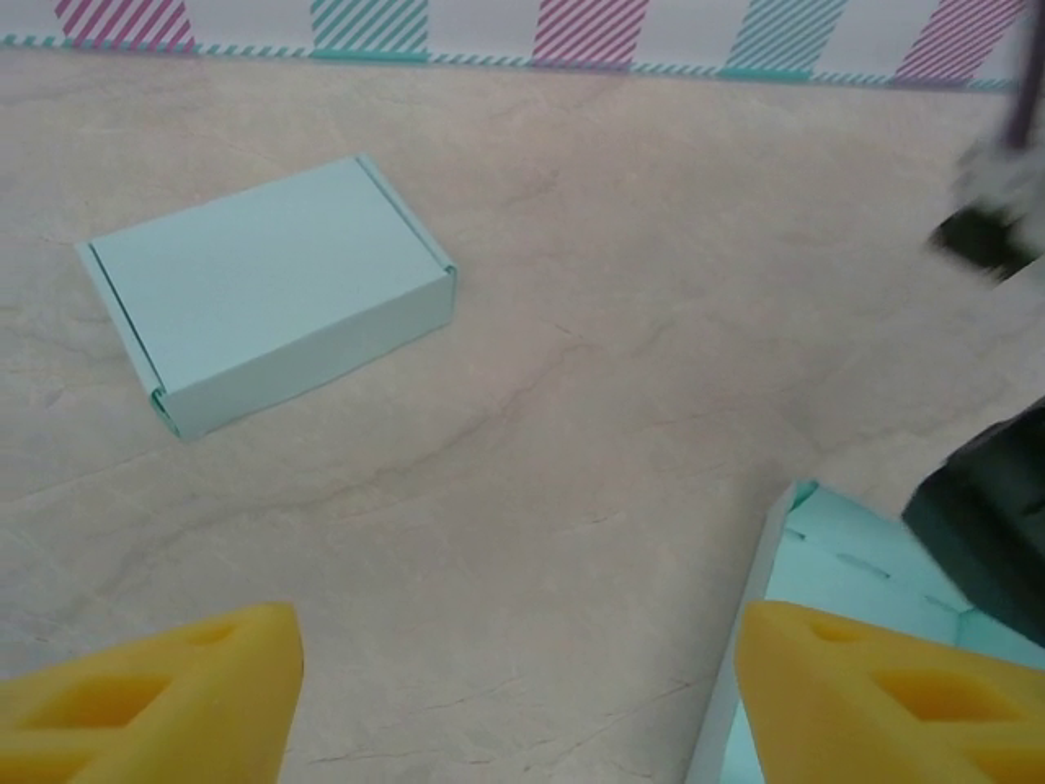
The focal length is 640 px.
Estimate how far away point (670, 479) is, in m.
0.33
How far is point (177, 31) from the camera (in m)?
0.47
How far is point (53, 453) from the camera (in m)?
0.29
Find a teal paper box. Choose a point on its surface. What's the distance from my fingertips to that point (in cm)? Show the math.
Where the fingertips would meet: pixel (518, 636), depth ≈ 9.3 cm
Teal paper box: pixel (255, 294), depth ≈ 30.1 cm
Forward = object depth - fingertip depth = 30.1 - 9.3 = 20.8 cm
Right of the fingertips ≈ -12.2 cm
Down from the fingertips ≈ -8.2 cm
Total distance = sqrt(forward^2 + right^2 + down^2) = sqrt(20.8^2 + (-12.2)^2 + (-8.2)^2) = 25.5 cm
